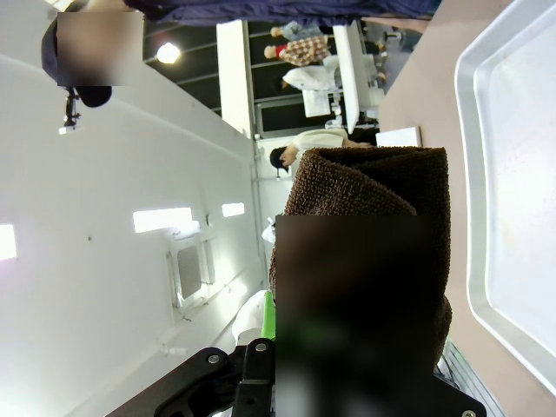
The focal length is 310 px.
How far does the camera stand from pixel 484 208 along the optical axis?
1.220ft

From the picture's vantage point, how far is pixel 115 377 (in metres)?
1.93

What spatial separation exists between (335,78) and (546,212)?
5.08m

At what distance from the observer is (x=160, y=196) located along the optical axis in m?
2.89

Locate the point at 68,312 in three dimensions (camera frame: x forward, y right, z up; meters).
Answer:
(1.656, -1.342, -0.628)

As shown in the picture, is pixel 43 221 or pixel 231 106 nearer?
pixel 43 221

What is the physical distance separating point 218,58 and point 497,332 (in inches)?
256.02

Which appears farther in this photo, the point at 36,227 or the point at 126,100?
the point at 126,100

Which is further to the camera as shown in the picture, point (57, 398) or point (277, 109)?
point (277, 109)

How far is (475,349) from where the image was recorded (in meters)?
0.41

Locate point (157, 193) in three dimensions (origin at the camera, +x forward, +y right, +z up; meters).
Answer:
(2.858, -1.135, 0.199)

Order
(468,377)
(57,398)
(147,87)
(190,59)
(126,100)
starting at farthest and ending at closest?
(190,59) → (147,87) → (126,100) → (57,398) → (468,377)

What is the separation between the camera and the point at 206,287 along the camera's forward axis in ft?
11.64

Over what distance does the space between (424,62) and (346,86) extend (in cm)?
168.7

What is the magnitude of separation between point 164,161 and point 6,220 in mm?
1859

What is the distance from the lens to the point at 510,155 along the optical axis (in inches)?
11.75

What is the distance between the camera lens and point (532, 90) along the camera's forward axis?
0.23 m

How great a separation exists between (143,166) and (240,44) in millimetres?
4331

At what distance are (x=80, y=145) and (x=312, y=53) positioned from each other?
3.79 m

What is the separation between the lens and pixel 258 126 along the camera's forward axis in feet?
20.33

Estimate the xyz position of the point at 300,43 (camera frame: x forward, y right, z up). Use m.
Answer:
(4.482, 0.354, 2.673)

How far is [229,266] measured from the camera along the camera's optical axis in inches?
169.68

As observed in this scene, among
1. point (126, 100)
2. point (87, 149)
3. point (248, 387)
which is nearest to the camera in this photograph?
point (248, 387)
